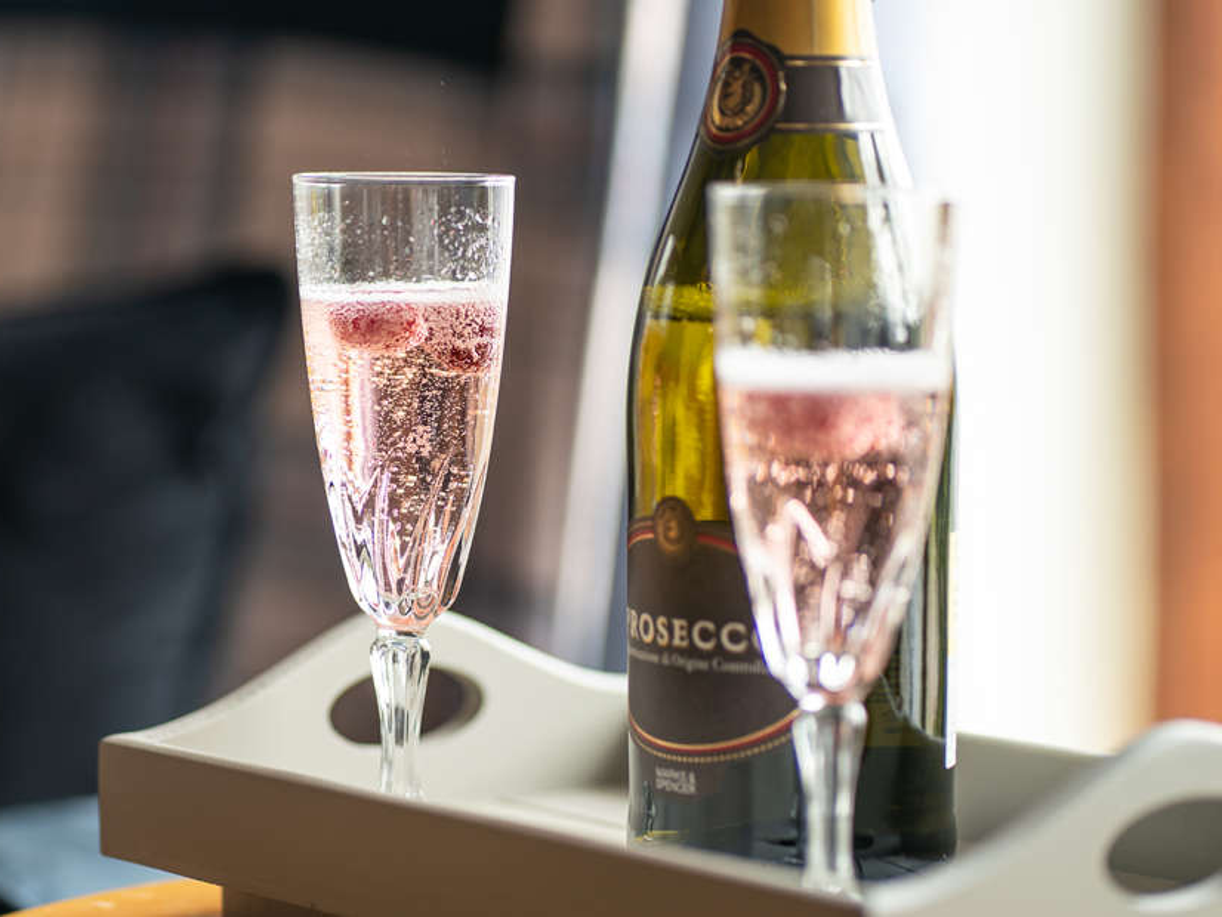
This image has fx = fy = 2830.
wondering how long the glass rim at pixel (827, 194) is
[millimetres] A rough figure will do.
around 59 millimeters
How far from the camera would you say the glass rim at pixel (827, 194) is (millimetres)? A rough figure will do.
around 683 millimeters
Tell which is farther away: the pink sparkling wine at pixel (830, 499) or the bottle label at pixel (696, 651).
the bottle label
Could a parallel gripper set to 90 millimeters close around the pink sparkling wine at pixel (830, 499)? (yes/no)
yes
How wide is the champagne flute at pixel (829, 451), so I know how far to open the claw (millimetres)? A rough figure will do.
around 52 millimeters
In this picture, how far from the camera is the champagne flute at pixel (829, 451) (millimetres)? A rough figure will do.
around 685 millimeters
